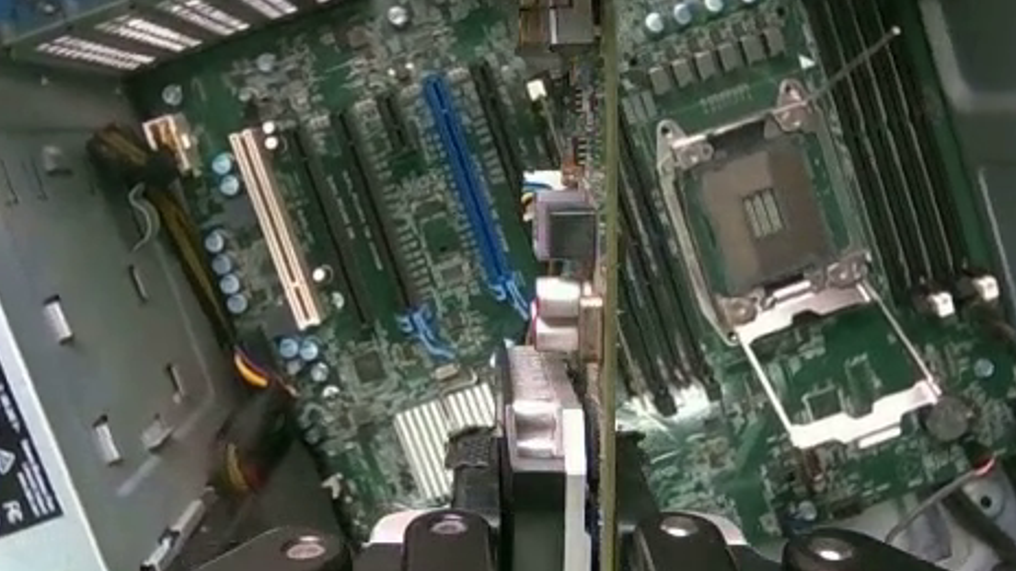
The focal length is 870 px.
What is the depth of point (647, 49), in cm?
36.6
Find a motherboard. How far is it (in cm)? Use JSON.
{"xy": [377, 138], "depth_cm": 36.6}
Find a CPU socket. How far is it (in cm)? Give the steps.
Position in the image: (767, 259)
Endpoints: (723, 124), (861, 446)
Apparent span = √((861 − 723)² + (446 − 124)²) = 350 px
Actual span ≈ 13.9 cm
Depth = focal length × actual span / apparent span = 870 × 13.9 / 350 = 34.6 cm
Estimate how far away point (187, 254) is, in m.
0.35
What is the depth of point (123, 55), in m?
0.32
